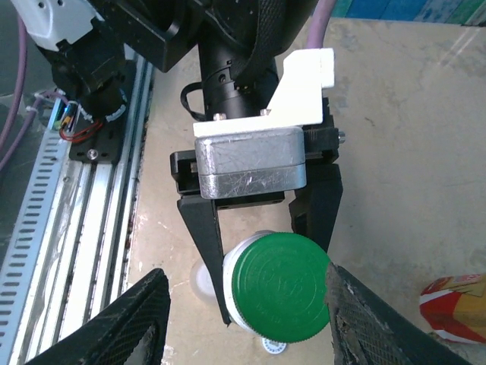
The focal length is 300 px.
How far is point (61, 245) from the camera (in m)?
0.384
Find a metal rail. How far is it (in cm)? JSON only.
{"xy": [84, 214], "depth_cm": 40.5}
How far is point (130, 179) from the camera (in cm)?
43.3
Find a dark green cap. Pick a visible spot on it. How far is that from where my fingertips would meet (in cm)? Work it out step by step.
Where the fingertips would meet: pixel (247, 282), depth ~ 9.6 cm
Dark green cap: pixel (282, 286), depth ~ 10.8 cm
Ahead = object depth - fingertip depth = 10.8 - 9.6 = 1.2 cm
Right of the fingertips ~ 1.3 cm
Down from the fingertips ~ 0.6 cm
Total distance = sqrt(ahead**2 + right**2 + down**2) = sqrt(1.2**2 + 1.3**2 + 0.6**2) = 1.9 cm
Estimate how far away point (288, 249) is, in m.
0.111
